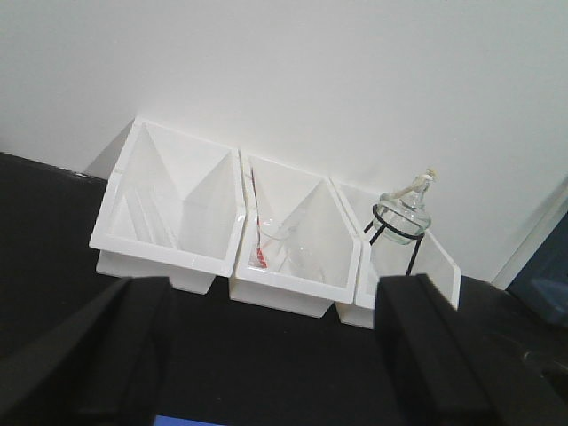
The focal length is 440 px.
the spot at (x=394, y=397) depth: 51 cm
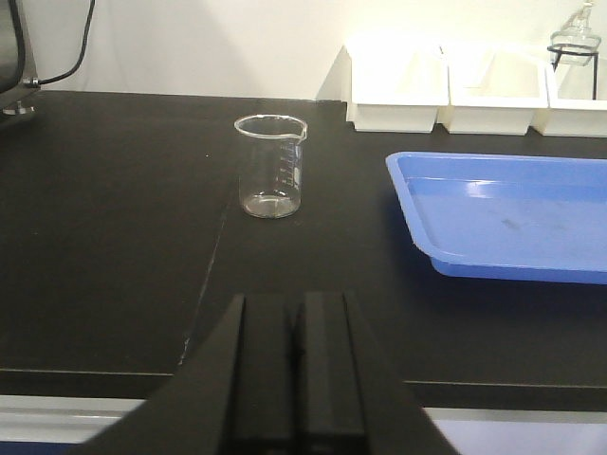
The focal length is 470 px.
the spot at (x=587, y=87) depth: 85 cm
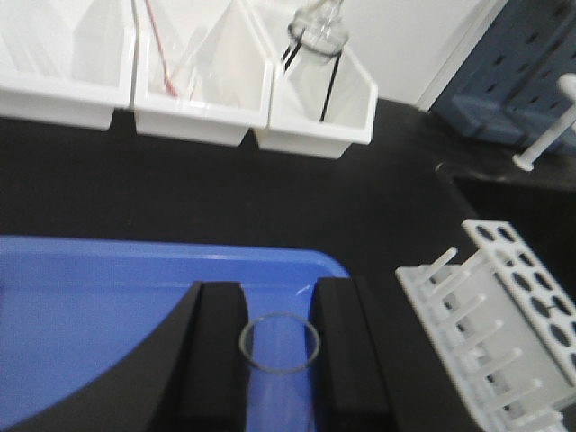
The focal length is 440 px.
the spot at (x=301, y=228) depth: 51 cm
